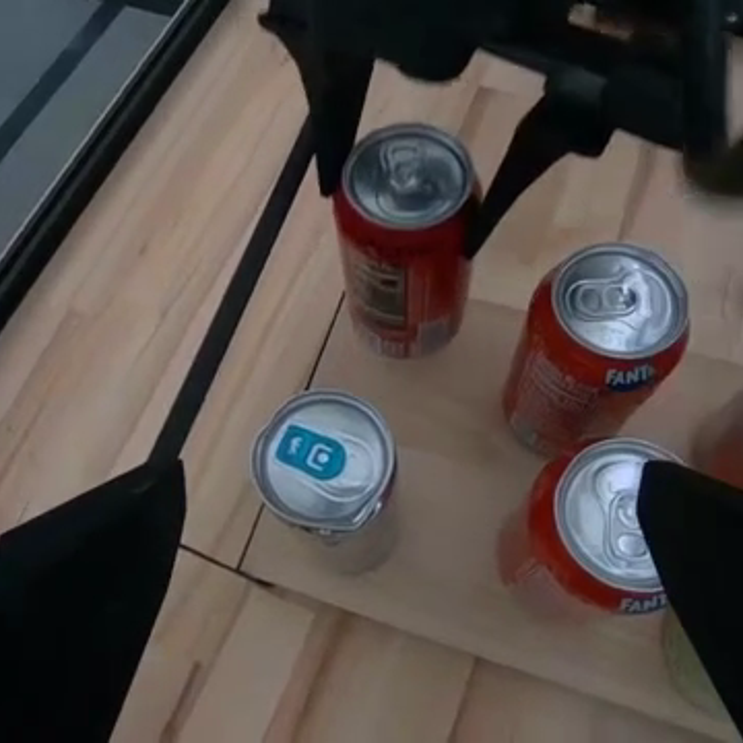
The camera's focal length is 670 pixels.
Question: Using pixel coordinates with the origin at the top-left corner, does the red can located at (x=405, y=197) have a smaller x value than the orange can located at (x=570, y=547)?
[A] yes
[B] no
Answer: A

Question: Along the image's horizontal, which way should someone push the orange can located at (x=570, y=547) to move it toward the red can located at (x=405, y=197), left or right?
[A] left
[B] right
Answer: A

